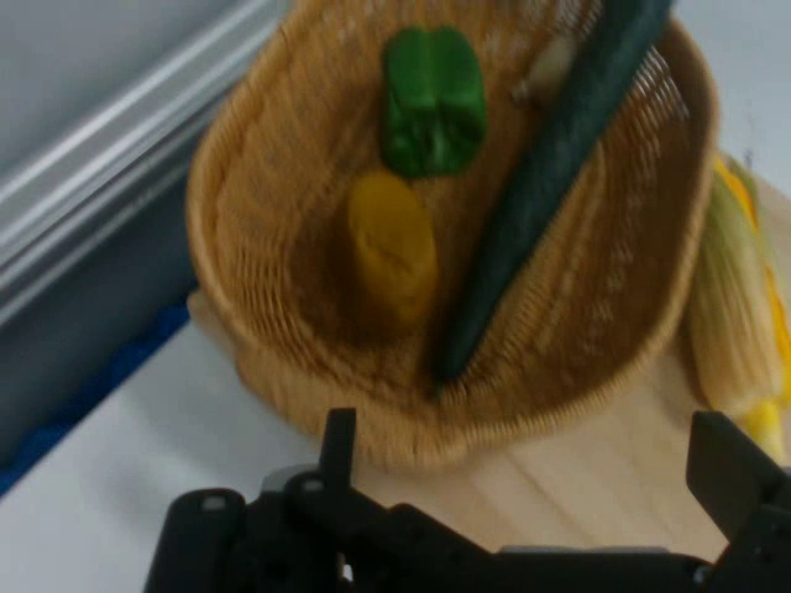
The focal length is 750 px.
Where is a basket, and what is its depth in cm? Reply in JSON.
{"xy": [309, 358], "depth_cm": 41.7}
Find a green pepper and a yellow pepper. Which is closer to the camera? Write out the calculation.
Green pepper: pixel (431, 99), depth ≈ 44.2 cm
Yellow pepper: pixel (392, 253), depth ≈ 39.4 cm
Comparison: 39.4 < 44.2
Closer to the camera: yellow pepper
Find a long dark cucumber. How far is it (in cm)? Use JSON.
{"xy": [543, 185], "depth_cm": 41.8}
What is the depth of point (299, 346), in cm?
41.9
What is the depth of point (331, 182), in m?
0.481
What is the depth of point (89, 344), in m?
0.659
